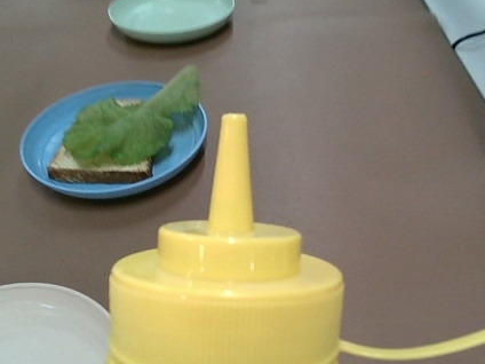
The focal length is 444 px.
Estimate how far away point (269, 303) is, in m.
0.096
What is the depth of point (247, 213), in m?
0.107
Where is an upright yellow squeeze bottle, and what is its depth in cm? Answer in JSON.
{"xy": [223, 352], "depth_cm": 9.4}
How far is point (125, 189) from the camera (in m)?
0.417
